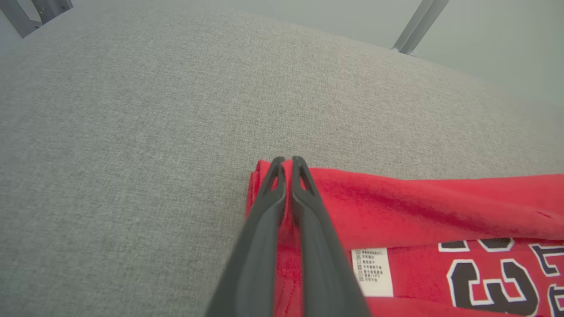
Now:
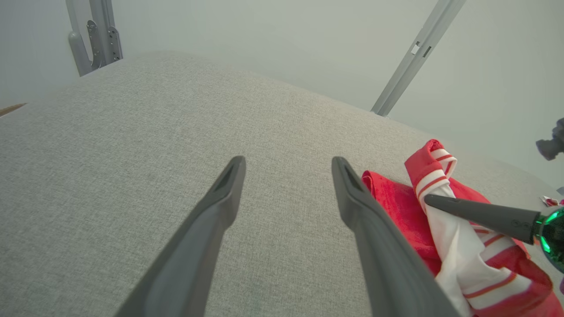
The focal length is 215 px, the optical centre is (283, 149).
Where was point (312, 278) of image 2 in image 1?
out of view
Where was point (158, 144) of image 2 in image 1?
[111, 174]
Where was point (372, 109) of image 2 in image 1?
[394, 46]
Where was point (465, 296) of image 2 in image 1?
out of view
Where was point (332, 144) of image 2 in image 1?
[376, 121]
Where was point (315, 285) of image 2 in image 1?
out of view
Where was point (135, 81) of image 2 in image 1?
[67, 56]
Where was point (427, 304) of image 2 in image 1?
on the gripper
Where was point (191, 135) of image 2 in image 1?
[163, 146]
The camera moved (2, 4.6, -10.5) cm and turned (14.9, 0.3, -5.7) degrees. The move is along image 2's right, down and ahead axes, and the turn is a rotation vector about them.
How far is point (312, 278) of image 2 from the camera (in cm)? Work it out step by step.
Match in image 1: out of view, so can't triangulate
Depth ≈ 18.4 cm
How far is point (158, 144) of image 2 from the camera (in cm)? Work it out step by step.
Match in image 1: (111, 174)
Lens distortion: too large to triangulate
Depth ≈ 23.7 cm
